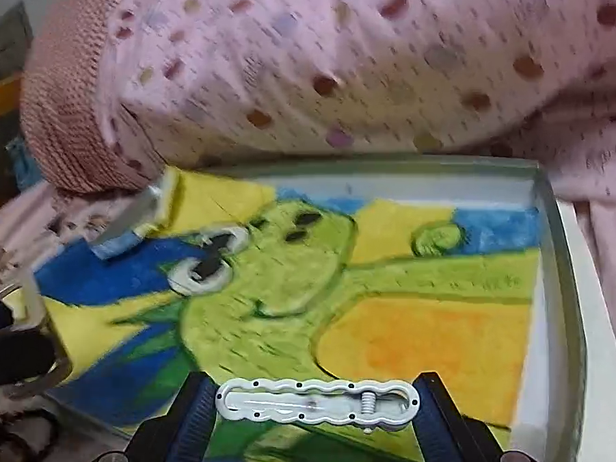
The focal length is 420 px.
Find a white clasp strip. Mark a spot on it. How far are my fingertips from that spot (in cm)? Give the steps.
Where the fingertips would meet: pixel (315, 390), depth ~ 12.9 cm
White clasp strip: pixel (344, 403), depth ~ 10.7 cm
Forward = object depth - fingertip depth = 10.7 - 12.9 = -2.2 cm
Right of the fingertips ~ 0.8 cm
Down from the fingertips ~ -0.2 cm
Total distance = sqrt(forward**2 + right**2 + down**2) = sqrt((-2.2)**2 + 0.8**2 + (-0.2)**2) = 2.3 cm
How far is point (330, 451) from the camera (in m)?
0.156
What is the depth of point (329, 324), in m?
0.238
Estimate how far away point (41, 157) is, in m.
0.451
